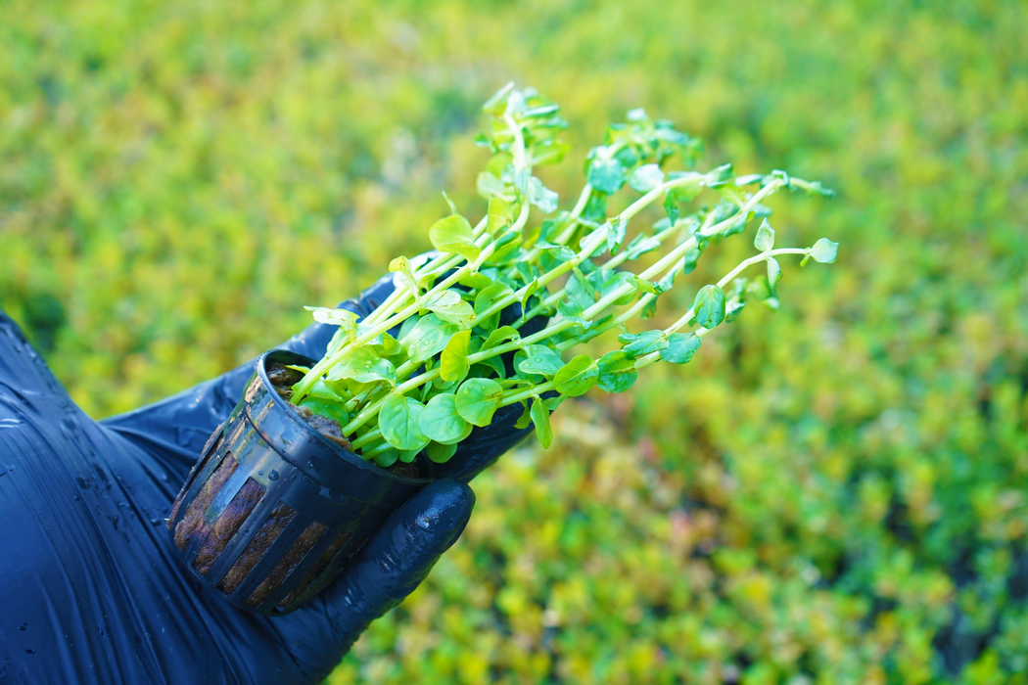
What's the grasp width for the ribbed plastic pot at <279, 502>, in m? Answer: Looks like 0.044m.
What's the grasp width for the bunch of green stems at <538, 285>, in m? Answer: Looks like 0.068m.
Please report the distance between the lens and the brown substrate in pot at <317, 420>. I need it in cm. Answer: The camera is 19.6cm from the brown substrate in pot at <317, 420>.
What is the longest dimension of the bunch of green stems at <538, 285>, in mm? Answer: I make the bunch of green stems at <538, 285> about 138mm.
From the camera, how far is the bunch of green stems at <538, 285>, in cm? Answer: Looks like 19.4cm.
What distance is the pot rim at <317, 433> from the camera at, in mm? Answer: The pot rim at <317, 433> sits about 187mm away.
